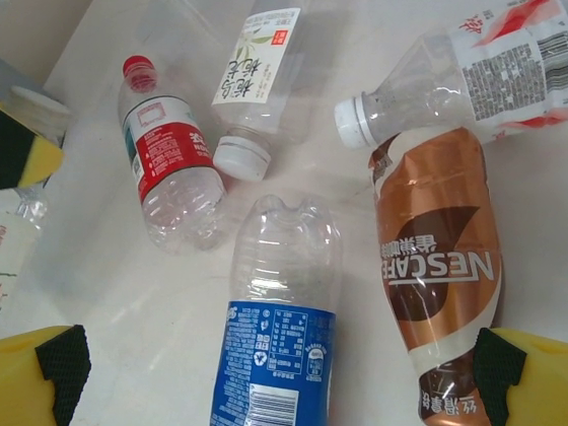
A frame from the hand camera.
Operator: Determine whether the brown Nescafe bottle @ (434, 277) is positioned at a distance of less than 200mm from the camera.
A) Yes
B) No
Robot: A
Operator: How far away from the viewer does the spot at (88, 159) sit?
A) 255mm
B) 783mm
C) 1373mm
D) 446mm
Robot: D
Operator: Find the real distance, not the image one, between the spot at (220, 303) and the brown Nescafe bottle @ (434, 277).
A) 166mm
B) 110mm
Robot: A
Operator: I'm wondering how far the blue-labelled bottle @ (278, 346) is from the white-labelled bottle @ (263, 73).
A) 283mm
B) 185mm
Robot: B
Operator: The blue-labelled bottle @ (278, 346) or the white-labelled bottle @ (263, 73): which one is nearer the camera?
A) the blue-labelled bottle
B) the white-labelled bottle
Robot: A
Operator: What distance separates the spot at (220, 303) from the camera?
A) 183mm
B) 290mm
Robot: B
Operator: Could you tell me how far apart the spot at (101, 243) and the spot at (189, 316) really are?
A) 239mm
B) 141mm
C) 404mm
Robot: B
